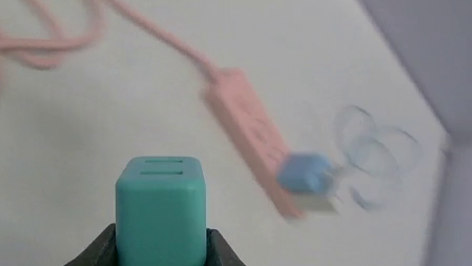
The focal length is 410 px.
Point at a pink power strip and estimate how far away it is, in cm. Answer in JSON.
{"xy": [232, 99], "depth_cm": 43.1}
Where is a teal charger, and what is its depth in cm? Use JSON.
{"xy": [160, 191], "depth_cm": 11.4}
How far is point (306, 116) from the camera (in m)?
0.553
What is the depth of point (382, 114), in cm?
68.6
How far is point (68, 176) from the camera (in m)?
0.348
